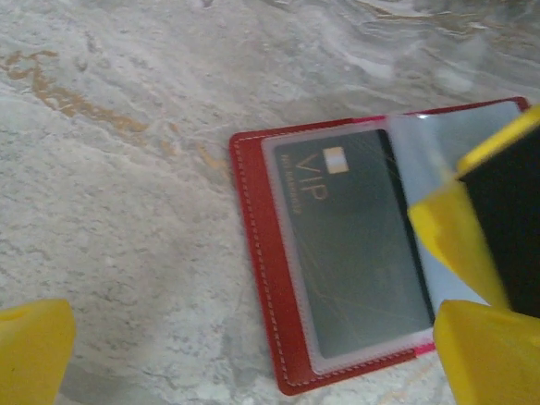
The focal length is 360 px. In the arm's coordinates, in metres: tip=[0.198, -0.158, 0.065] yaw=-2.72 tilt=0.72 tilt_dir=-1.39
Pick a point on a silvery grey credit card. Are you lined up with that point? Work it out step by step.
Silvery grey credit card: at (355, 239)
Going straight down, the gripper lands at: (226, 305)
Error right in the picture ≈ 0.055 m
Error up in the picture ≈ 0.027 m
Picture right, in the arm's axes = (cos(yaw), sin(yaw)) = (cos(-2.72), sin(-2.72)) = (-0.912, -0.409)
Picture up, in the arm's axes = (-sin(yaw), cos(yaw)) = (0.409, -0.912)
Move = error right * picture right + error up * picture up = 0.055 * (-0.912, -0.409) + 0.027 * (0.409, -0.912) = (-0.039, -0.047) m
Target = tip + move = (0.198, -0.158) + (-0.039, -0.047) = (0.159, -0.205) m
Length of the move = sqrt((-0.039)^2 + (-0.047)^2) = 0.061 m
Lined up (within 0.02 m)? 0.061 >= 0.02, so no
